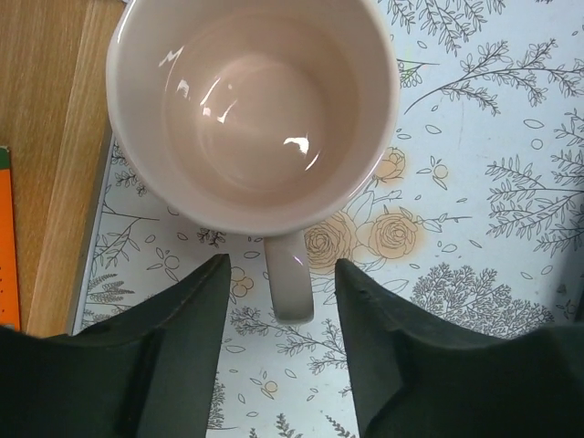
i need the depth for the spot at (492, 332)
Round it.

0.21 m.

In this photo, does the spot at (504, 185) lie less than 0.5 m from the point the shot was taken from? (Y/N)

Y.

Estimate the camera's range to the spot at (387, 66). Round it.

0.11 m.

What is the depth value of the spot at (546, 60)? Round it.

0.19 m.

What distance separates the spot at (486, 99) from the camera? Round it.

0.19 m.

